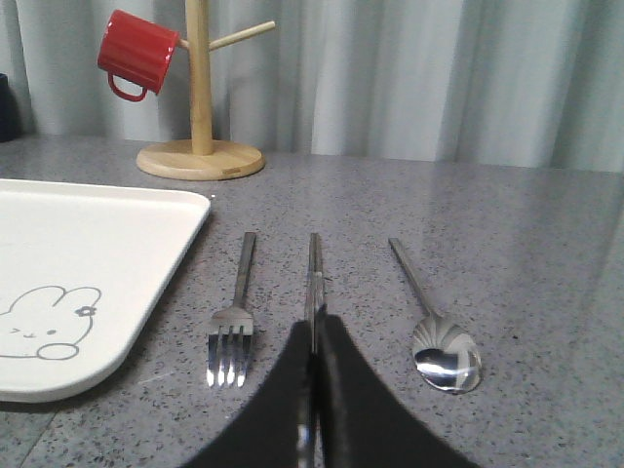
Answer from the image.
What's the straight-line gap from fingertip to the spoon at (445,353)?
[A] 0.106 metres
[B] 0.164 metres
B
For the next grasp on the tray at (92,253), shift left or shift right?
[A] right
[B] left
B
What is the forward (approach-axis) distance from the jaw tips to the tray at (92,253)?
[A] 0.419 metres
[B] 0.223 metres
[C] 0.788 metres
[D] 0.119 metres
B
